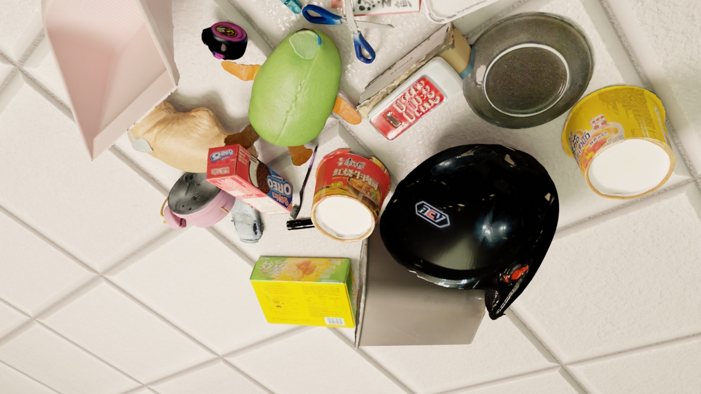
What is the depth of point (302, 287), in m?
1.056
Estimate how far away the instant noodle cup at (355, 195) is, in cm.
86.5
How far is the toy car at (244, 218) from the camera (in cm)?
99.4
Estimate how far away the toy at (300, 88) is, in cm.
76.0
